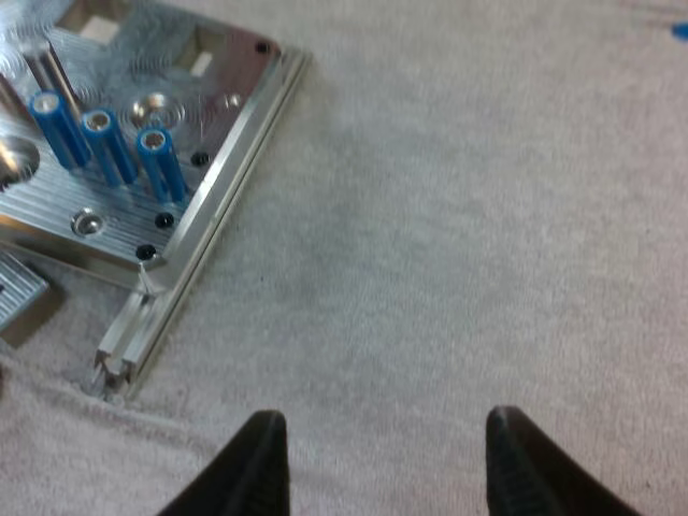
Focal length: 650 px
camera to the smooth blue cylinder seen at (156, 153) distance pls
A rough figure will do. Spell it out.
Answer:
three hundred thirty-eight millimetres
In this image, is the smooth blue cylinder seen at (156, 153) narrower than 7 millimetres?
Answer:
no
